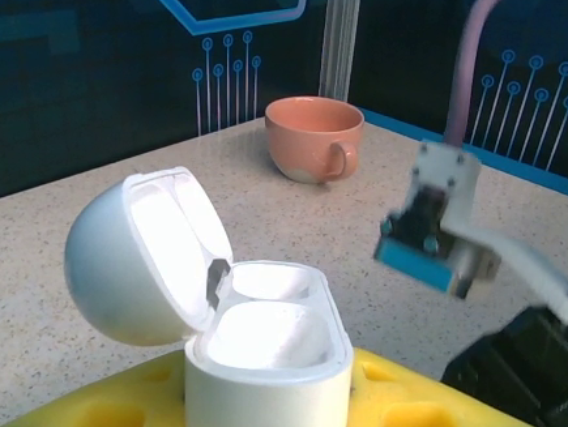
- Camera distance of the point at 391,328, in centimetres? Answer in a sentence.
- The point at 391,328 has a depth from the camera of 41.3 cm.
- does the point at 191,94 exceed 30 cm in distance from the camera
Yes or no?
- yes
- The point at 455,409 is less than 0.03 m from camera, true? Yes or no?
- no
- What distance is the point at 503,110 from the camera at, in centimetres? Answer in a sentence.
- The camera sees the point at 503,110 at a depth of 71.4 cm.
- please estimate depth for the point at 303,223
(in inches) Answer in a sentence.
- Measured from the camera, the point at 303,223 is 21.1 in away.
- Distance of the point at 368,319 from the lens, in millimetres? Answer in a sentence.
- The distance from the camera to the point at 368,319 is 420 mm.
